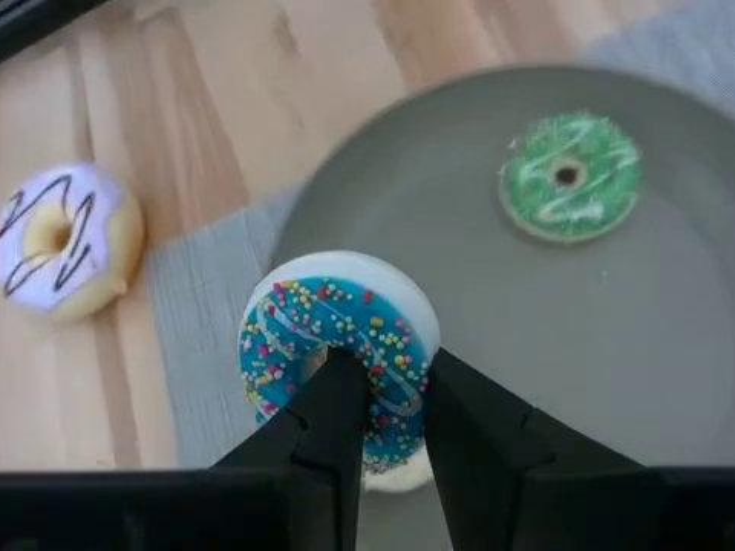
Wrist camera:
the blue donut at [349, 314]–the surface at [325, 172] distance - 13 centimeters.
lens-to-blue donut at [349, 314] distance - 9 centimeters.
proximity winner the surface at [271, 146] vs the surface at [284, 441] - The surface at [284, 441].
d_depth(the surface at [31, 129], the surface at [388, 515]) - 12 centimeters.
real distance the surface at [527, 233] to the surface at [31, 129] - 30 centimeters.
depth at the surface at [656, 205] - 19 centimeters.
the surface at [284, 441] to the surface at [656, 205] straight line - 18 centimeters.
